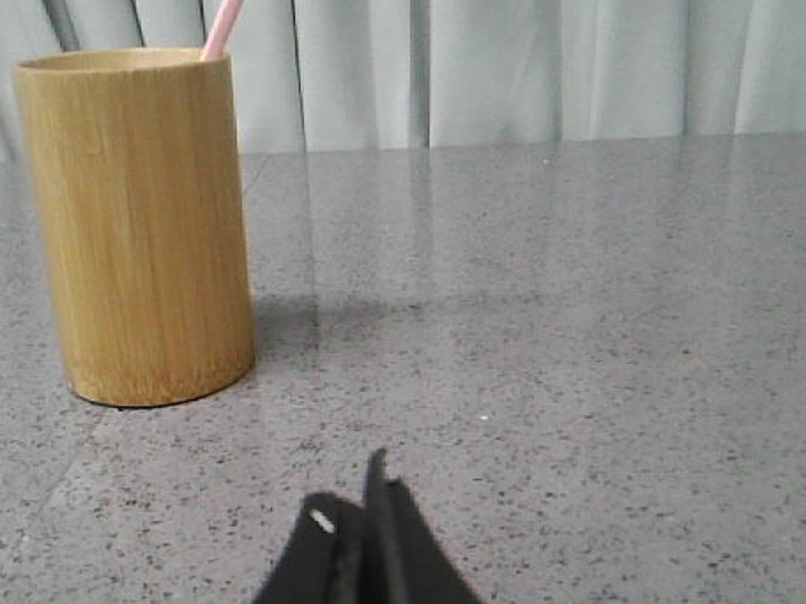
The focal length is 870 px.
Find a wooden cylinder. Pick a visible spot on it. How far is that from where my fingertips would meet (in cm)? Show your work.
Where the fingertips would meet: at (364, 555), depth ≈ 11.7 cm
Wooden cylinder: at (126, 126), depth ≈ 30.3 cm
Ahead = object depth − fingertip depth = 30.3 − 11.7 = 18.6 cm
Right of the fingertips ≈ -7.8 cm
Down from the fingertips ≈ -9.8 cm
Distance = √(ahead² + right² + down²) = √(18.6² + (-7.8)² + (-9.8)²) = 22.4 cm
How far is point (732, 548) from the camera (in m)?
0.251
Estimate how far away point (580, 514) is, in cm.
26.9
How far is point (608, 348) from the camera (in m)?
0.375
